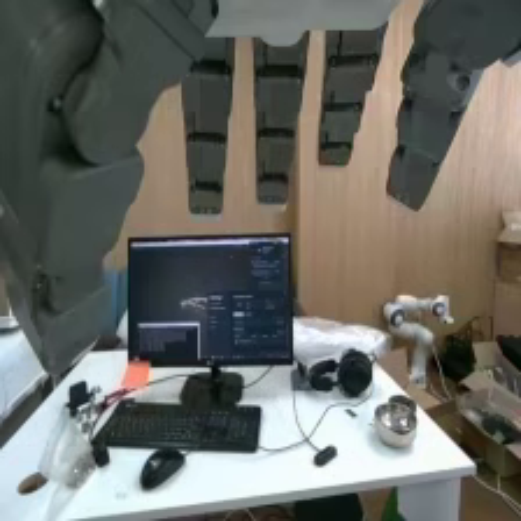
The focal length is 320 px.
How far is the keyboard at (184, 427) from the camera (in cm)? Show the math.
Real size ≈ 43.4 cm
Opposite edges: (108, 423), (259, 431)
Size in the image = √((259 − 108)² + (431 − 423)²) = 151 px
Depth = focal length × real size / size in the image = 320 × 43.4 / 151 = 92.0 cm
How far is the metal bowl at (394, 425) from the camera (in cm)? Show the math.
Real size ≈ 10.6 cm
Opposite edges: (375, 425), (415, 425)
Size in the image = 415 − 375 = 40 px
Depth = focal length × real size / size in the image = 320 × 10.6 / 40 = 84.8 cm
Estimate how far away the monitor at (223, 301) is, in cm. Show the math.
Real size ≈ 53.4 cm
Opposite edges: (129, 301), (291, 301)
Size in the image = 291 − 129 = 162 px
Depth = focal length × real size / size in the image = 320 × 53.4 / 162 = 105.5 cm
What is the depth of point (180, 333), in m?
1.040
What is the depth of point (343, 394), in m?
1.058
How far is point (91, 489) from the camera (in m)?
0.713
